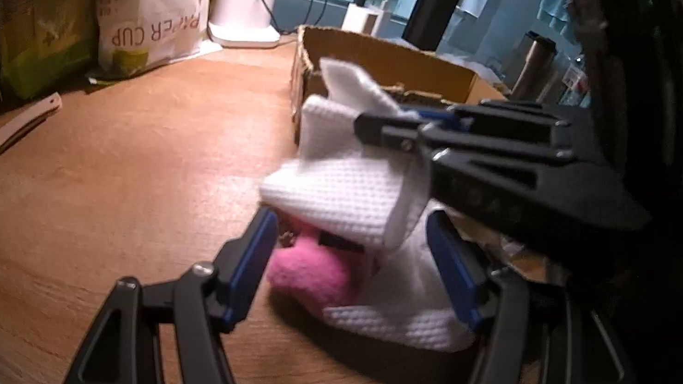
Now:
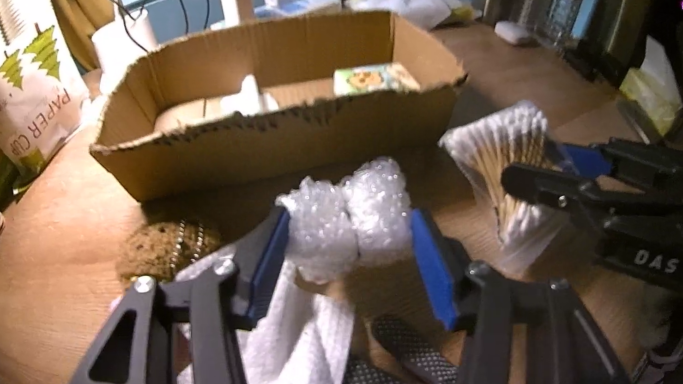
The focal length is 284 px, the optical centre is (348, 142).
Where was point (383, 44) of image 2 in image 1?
[462, 92]
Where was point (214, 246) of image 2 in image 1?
hidden
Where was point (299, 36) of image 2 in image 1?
[420, 67]
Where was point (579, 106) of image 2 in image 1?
hidden
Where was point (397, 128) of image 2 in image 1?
hidden
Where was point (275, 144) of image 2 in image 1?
hidden
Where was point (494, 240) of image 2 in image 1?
hidden
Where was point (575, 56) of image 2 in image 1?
hidden
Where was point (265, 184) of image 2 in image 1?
hidden
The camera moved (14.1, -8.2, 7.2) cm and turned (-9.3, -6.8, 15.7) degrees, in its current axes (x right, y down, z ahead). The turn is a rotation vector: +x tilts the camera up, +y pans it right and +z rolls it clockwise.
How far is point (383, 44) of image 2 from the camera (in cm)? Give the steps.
Match in image 1: (462, 92)
Lens distortion: too large to triangulate
Depth by eye ≈ 27.6 cm
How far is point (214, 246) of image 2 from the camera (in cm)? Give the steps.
Match in image 1: hidden, so can't triangulate
Depth by eye ≈ 14.2 cm
